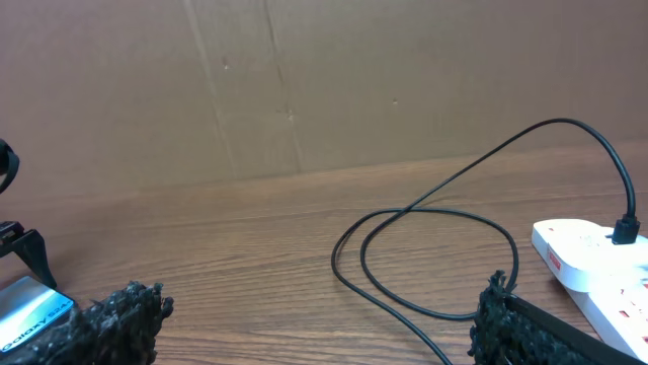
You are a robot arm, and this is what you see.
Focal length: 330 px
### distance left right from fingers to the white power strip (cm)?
21.5 right

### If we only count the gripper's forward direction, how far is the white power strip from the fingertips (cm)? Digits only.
13.1

